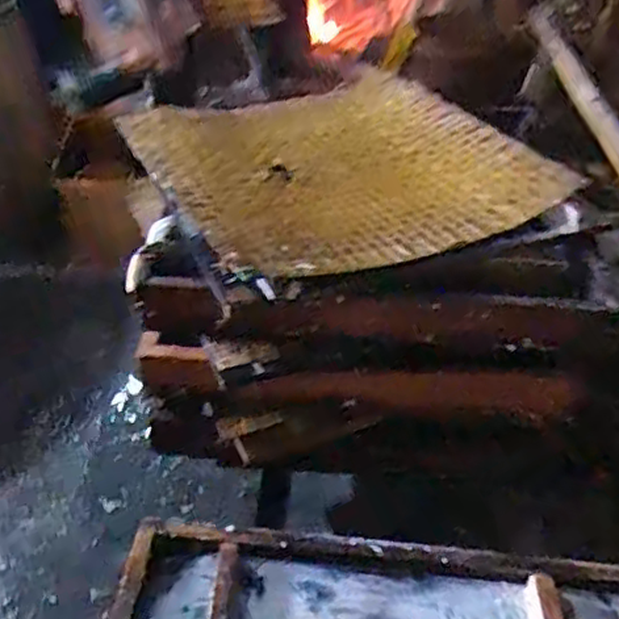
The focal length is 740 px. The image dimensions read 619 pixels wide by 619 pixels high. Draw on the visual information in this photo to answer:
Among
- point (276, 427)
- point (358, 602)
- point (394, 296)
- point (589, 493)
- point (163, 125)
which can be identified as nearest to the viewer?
point (358, 602)

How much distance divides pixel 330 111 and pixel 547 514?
2.716 ft

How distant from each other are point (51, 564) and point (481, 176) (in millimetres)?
1072

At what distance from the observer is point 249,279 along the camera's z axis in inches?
30.83

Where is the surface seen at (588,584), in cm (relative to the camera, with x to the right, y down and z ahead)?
(29.0, 28.7, 79.4)

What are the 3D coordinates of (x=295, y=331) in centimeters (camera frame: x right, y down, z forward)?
(-1.8, 2.7, 88.0)

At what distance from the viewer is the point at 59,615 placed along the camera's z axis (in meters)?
1.314

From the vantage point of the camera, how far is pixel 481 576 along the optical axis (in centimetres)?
80.2

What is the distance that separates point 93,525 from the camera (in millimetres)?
1481

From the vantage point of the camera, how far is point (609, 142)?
6.596 ft

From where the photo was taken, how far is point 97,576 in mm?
1372

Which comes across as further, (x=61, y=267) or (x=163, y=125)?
(x=61, y=267)

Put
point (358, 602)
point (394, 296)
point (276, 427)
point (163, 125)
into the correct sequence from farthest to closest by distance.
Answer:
point (163, 125), point (276, 427), point (394, 296), point (358, 602)

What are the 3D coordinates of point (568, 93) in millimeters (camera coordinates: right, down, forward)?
(662, -554, 1951)

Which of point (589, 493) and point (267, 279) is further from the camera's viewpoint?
point (589, 493)

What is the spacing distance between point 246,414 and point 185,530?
0.184m

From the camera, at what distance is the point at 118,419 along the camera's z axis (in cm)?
157.0

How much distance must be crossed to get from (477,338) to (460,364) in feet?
0.161

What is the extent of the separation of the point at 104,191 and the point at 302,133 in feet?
1.280

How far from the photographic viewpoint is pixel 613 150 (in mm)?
2012

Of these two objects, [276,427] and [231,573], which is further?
[276,427]

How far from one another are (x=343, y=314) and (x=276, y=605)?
1.078 ft

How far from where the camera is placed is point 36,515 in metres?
1.463
